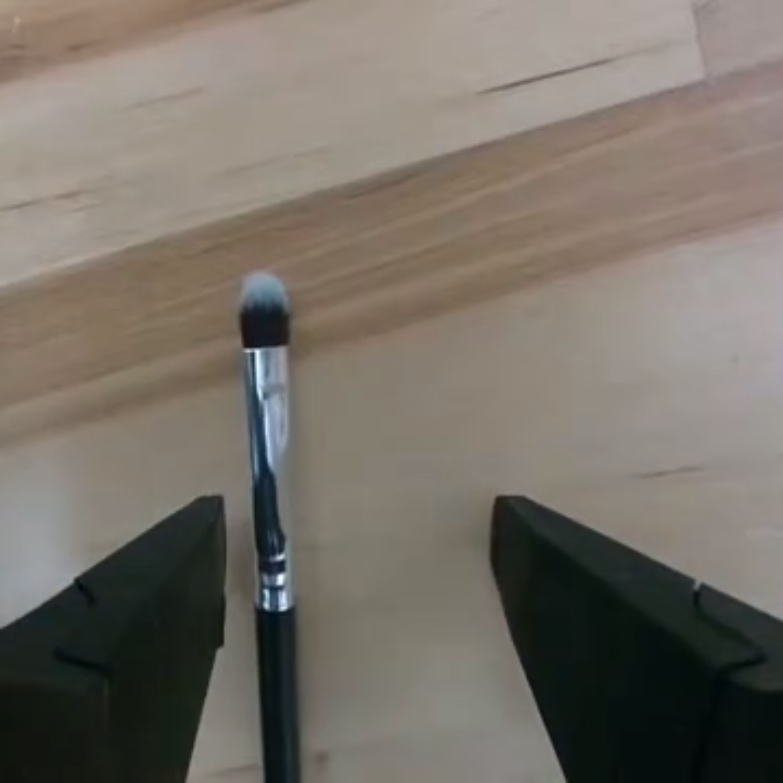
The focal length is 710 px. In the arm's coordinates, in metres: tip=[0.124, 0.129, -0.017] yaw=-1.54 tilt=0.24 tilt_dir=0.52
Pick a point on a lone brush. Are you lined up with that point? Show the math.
Lone brush: pixel (266, 470)
Where the gripper would land: (366, 508)
Gap right in the picture ≈ -0.016 m
Gap up in the picture ≈ 0.006 m
Picture right, in the arm's axes = (cos(yaw), sin(yaw)) = (cos(-1.54), sin(-1.54)) = (0.031, -1.000)
Picture up, in the arm's axes = (-sin(yaw), cos(yaw)) = (1.000, 0.031)
Move = gap right × picture right + gap up × picture up = -0.016 × (0.031, -1.000) + 0.006 × (1.000, 0.031) = (0.006, 0.016) m
Target = tip + move = (0.124, 0.129) + (0.006, 0.016) = (0.130, 0.145) m
Length of the move = √(0.006² + 0.016²) = 0.017 m
Lined up (within 0.02 m)? 0.017 < 0.02, so yes
